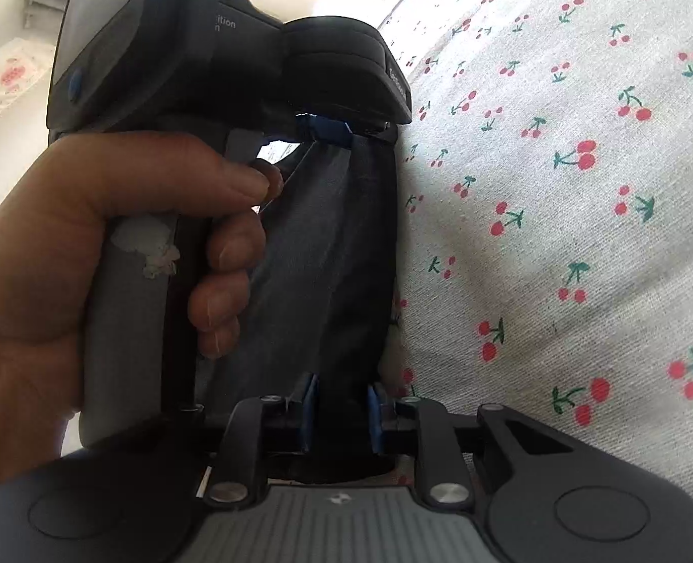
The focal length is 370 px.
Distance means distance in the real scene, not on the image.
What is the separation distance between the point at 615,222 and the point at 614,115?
4.4 centimetres

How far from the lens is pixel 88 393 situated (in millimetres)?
93

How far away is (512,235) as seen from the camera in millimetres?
136

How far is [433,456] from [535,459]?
21mm

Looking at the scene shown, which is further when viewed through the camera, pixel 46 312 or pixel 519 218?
pixel 519 218

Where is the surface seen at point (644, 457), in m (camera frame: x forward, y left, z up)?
(0.068, -0.079, -0.045)

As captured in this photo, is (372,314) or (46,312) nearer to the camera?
(46,312)

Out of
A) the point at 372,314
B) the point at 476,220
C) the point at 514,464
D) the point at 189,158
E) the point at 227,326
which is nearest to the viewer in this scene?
the point at 514,464

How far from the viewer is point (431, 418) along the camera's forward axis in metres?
0.086

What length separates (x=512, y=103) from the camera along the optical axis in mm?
154

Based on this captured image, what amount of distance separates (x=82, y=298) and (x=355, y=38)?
12.3cm

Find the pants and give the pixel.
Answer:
[332, 255]

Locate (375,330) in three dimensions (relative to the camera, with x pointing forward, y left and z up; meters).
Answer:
(0.182, -0.014, -0.024)

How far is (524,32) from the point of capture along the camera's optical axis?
0.513 feet

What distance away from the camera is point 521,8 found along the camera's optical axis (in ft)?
0.532

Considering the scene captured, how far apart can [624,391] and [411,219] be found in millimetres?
141

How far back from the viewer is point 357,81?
12.1cm

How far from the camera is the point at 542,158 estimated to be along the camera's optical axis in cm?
13.2
